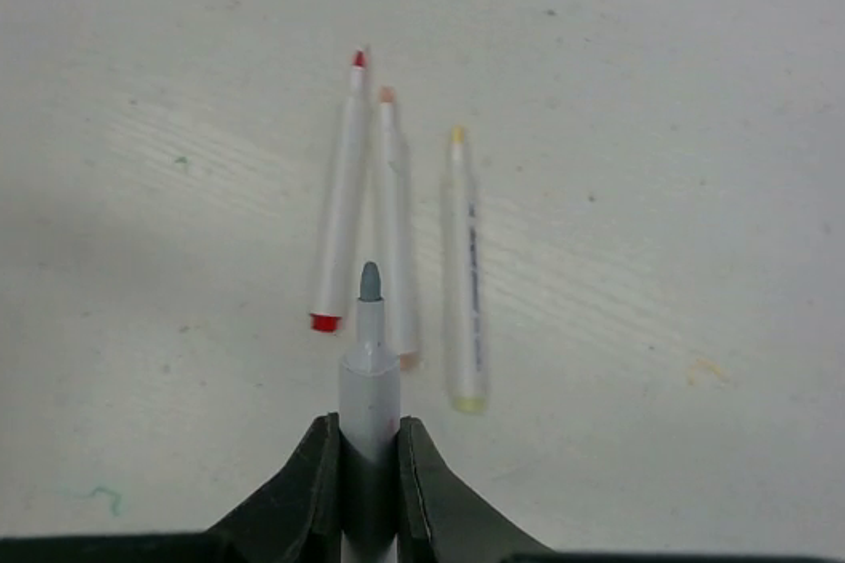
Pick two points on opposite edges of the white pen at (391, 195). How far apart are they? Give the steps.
True size ≈ 11.2 cm
Endpoints: (384, 87), (404, 367)
Apparent size = √((404 - 384)² + (367 - 87)²) = 281 px
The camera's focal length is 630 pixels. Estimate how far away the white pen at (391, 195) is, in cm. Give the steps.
Depth = focal length · true size / apparent size = 630 · 11.2 / 281 = 25.1 cm
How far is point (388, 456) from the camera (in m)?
0.126
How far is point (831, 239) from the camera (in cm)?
23.9
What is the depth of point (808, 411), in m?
0.243
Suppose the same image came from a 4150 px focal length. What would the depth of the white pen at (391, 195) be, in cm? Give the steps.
Depth = focal length · true size / apparent size = 4150 · 11.2 / 281 = 165.4 cm
